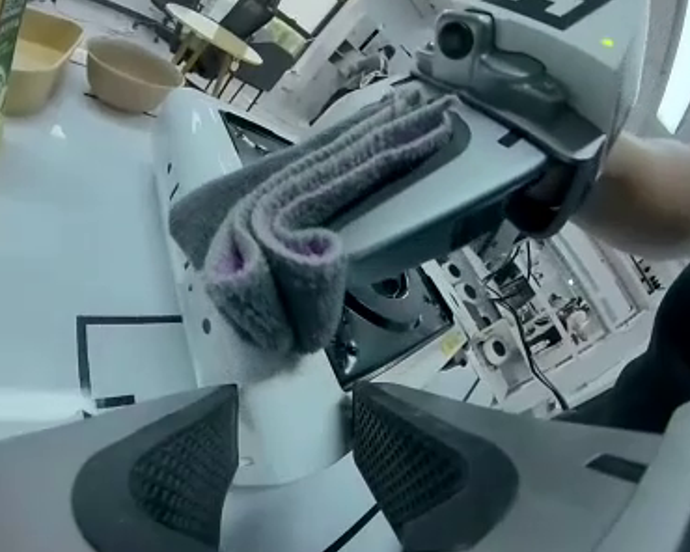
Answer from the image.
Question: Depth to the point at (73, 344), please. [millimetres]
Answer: 108 mm.

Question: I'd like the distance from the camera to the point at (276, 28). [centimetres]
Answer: 354.7 cm.

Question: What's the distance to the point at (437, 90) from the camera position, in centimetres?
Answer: 12.6 cm.

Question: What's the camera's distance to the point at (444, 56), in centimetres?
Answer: 11.8 cm.

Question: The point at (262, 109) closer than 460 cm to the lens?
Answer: Yes.

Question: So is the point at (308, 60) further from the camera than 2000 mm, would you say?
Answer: Yes.

